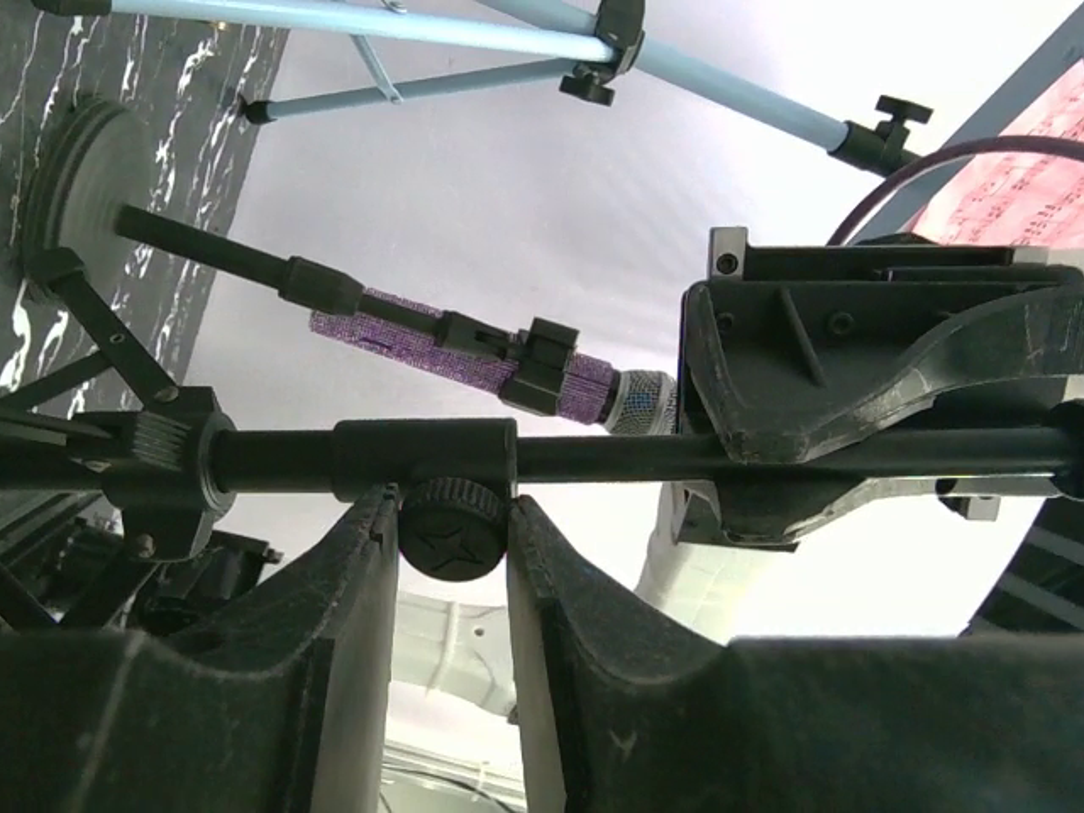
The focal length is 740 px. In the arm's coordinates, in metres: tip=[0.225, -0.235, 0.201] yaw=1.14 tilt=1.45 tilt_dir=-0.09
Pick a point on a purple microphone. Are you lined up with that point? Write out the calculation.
Purple microphone: pixel (615, 398)
Spot straight below the gripper: (430, 494)
Error right in the picture ~ -0.078 m, ignoring height (the point only appears right of the landing spot because of the viewpoint)
Error up in the picture ~ -0.261 m, ignoring height (the point only appears above the landing spot because of the viewpoint)
Picture right, in the arm's axes = (cos(yaw), sin(yaw)) = (cos(1.14), sin(1.14)) = (0.418, 0.909)
Picture up, in the arm's axes = (-sin(yaw), cos(yaw)) = (-0.909, 0.418)
Move = error right * picture right + error up * picture up = -0.078 * (0.418, 0.909) + (-0.261) * (-0.909, 0.418) = (0.205, -0.180) m
Goal = tip + move = (0.225, -0.235) + (0.205, -0.180) = (0.430, -0.415) m
Length of the move = sqrt(0.205**2 + (-0.180)**2) = 0.273 m
Lined up (within 0.02 m)? 0.273 >= 0.02, so no
